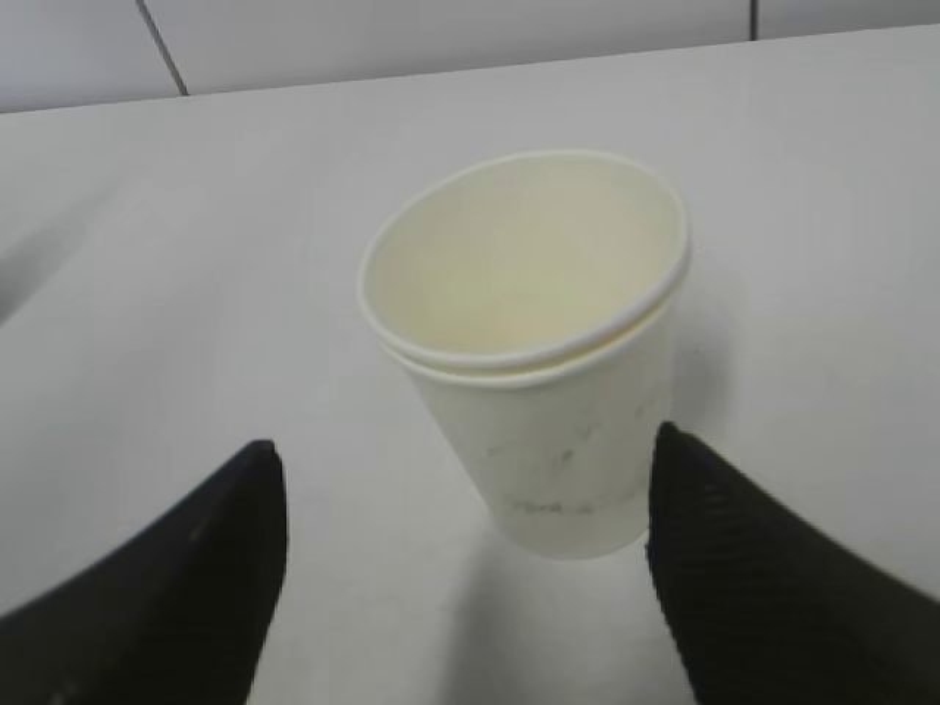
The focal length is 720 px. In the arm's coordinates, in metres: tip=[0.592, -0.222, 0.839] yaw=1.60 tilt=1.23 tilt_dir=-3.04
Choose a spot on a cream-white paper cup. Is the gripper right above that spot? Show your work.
Cream-white paper cup: pixel (536, 354)
Spot straight below the gripper: (533, 665)
Offset right in the image ≈ 0.015 m
Offset up in the image ≈ 0.022 m
Image right, in the arm's axes = (cos(yaw), sin(yaw)) = (cos(1.60), sin(1.60)) = (-0.029, 1.000)
Image up, in the arm's axes = (-sin(yaw), cos(yaw)) = (-1.000, -0.029)
Move = offset right · image right + offset up · image up = 0.015 · (-0.029, 1.000) + 0.022 · (-1.000, -0.029) = (-0.022, 0.014) m
Goal = tip + move = (0.592, -0.222) + (-0.022, 0.014) = (0.570, -0.208) m
Distance to move = √((-0.022)² + 0.014²) = 0.026 m
Lined up (within 0.02 m)? 0.026 ≥ 0.02, so no
